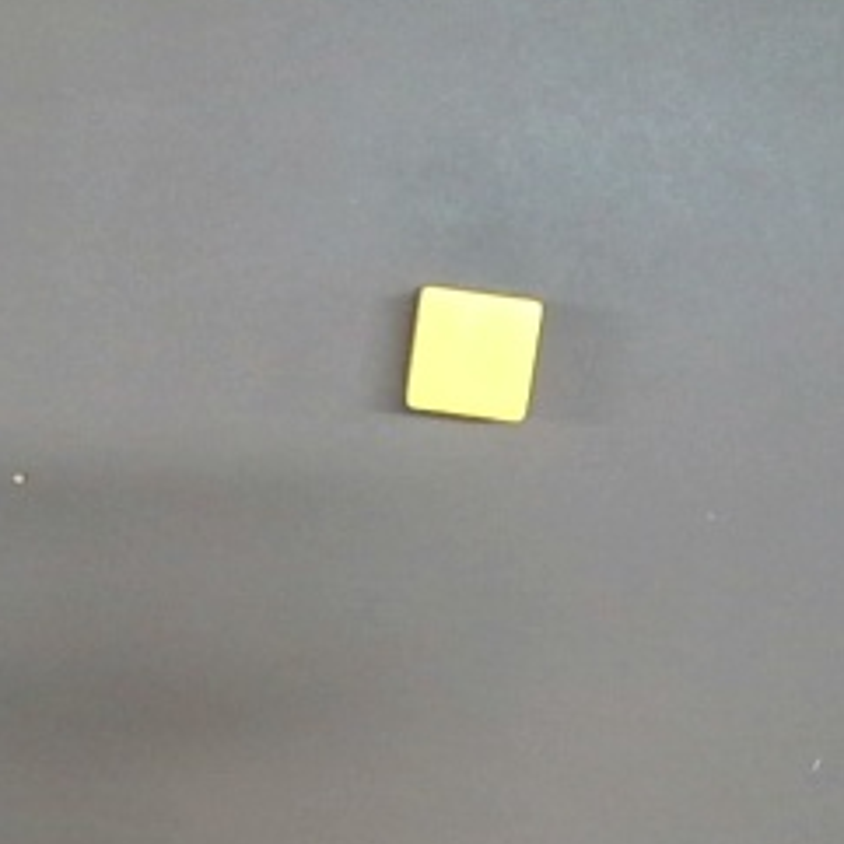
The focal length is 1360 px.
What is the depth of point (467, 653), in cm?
63.2
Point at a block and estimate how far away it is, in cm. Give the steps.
Pixel: (474, 355)
Opposite edges: (409, 347), (537, 363)
Apparent span = √((537 − 409)² + (363 − 347)²) = 129 px
True span ≈ 5.3 cm
Distance = focal length × true span / apparent span = 1360 × 5.3 / 129 = 55.9 cm
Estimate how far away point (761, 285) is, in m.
0.588
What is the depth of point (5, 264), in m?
0.604
